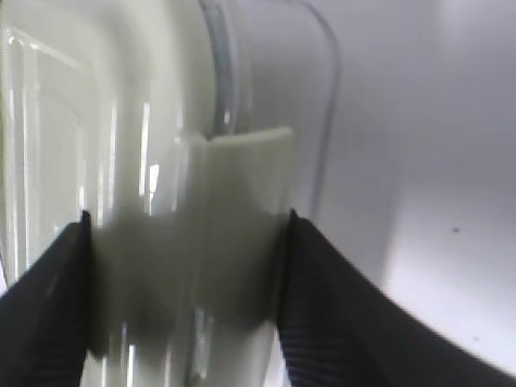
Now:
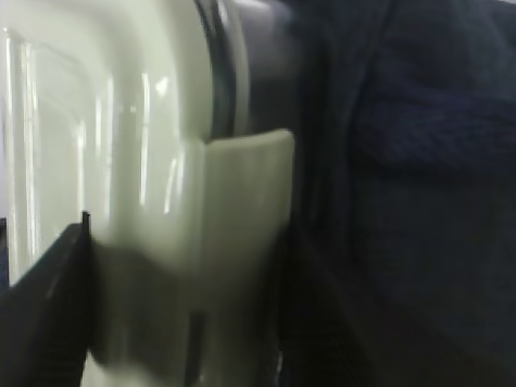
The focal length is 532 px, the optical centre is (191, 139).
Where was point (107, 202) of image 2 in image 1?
moved
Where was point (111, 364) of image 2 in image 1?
moved
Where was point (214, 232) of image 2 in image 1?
moved
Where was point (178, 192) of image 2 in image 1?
moved
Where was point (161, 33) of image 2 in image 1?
moved
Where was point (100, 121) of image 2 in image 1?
moved
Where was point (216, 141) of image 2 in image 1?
moved
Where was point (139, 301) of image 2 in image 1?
moved
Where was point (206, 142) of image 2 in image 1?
moved
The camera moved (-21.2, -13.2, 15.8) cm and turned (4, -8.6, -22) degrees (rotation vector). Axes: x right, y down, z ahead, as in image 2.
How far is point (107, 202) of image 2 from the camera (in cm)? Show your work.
Match in image 1: it moved, so can't triangulate
Depth ≈ 10.0 cm
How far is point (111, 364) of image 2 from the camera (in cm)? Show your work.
Match in image 1: it moved, so can't triangulate
Depth ≈ 10.5 cm
